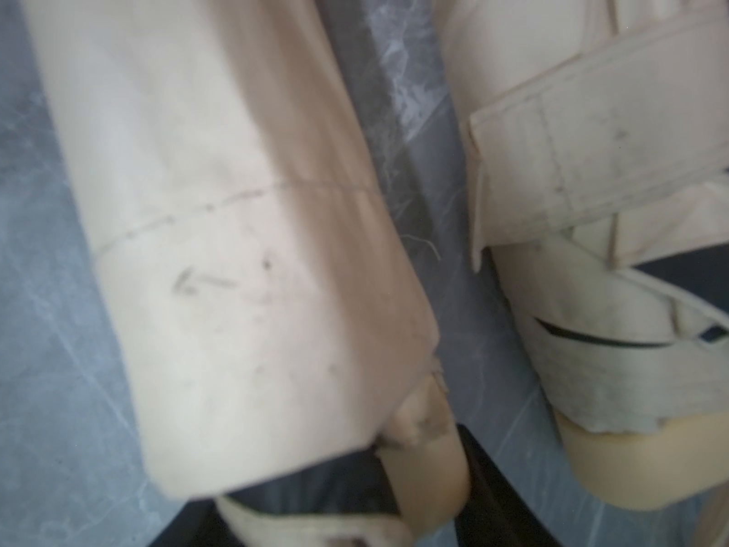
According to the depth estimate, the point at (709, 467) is 9 centimetres from the camera.
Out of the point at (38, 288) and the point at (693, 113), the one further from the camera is the point at (38, 288).
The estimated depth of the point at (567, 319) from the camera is 8 centimetres.
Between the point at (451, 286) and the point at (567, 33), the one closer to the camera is the point at (567, 33).
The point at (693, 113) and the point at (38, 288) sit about 17 centimetres from each other.
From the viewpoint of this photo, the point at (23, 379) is 9 centimetres away.
